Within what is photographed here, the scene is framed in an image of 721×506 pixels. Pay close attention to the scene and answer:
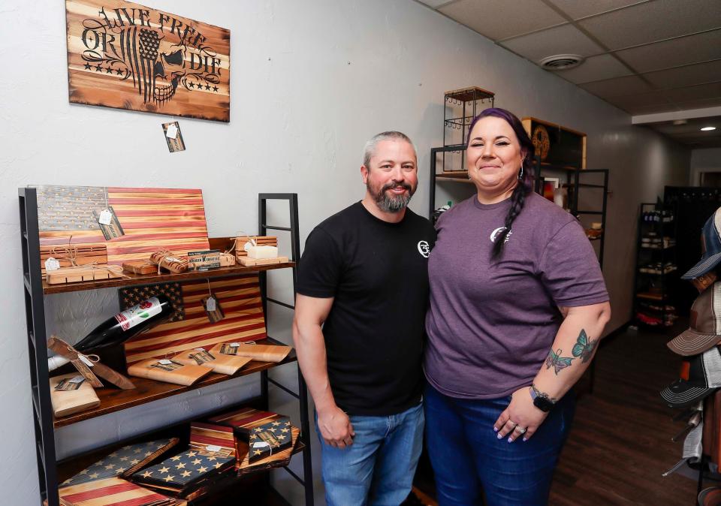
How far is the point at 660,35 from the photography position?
2965mm

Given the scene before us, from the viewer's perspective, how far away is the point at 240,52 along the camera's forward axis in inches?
67.4

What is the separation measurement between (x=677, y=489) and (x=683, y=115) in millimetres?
4436

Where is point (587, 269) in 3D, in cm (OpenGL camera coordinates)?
(62, -5, -123)

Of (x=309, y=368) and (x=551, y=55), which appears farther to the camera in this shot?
(x=551, y=55)

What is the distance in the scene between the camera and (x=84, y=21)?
134 cm

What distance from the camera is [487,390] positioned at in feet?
4.38

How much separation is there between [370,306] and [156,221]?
747 mm

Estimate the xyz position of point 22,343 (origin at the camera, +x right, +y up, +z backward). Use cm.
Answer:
(-97, -26, -130)

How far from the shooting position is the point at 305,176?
198 centimetres

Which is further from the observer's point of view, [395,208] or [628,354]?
[628,354]

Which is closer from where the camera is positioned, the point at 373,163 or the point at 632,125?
the point at 373,163

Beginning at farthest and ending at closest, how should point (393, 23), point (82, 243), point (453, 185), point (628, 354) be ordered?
point (628, 354), point (453, 185), point (393, 23), point (82, 243)

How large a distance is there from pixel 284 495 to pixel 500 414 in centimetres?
118

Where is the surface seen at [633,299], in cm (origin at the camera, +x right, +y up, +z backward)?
(358, -61, -590)

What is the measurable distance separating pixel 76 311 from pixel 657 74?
4.54 m

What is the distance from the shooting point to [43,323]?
1.05 meters

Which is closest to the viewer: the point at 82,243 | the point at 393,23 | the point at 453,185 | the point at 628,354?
the point at 82,243

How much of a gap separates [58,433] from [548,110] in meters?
3.91

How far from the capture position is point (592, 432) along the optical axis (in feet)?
10.1

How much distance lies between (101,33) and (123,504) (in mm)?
1349

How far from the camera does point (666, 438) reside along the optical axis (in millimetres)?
3012

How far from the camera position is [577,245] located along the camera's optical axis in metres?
1.24
